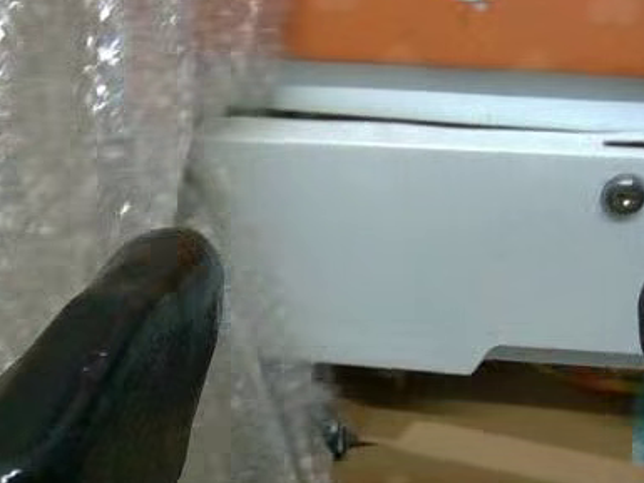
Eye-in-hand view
### camera to pixel (x=375, y=208) distance pls
Reply in plain English.
I'd estimate 12.9 inches.

### How far off is pixel (x=544, y=303) from whoever took this picture? Reply in plain English.
I'd estimate 13.3 inches.

### If you stretched a string from pixel (x=375, y=208) straight to pixel (x=158, y=473), how long would it be? Reply in plain English.
Estimated: 10.1 inches.

### Give me the range from the camera to pixel (x=84, y=89). Reply in plain English.
Maybe 8.2 inches.

### Estimate how far from the lens pixel (x=633, y=416) is. Reply in plain English.
Pixel (x=633, y=416) sits about 18.5 inches away.

### I want to know how far pixel (x=328, y=214) is from pixel (x=544, y=303). Reply in plain English.
Estimated: 4.7 inches.

### How much farther from the camera is pixel (x=589, y=127) than pixel (x=158, y=473)? Reply in plain English.
8.9 inches behind.

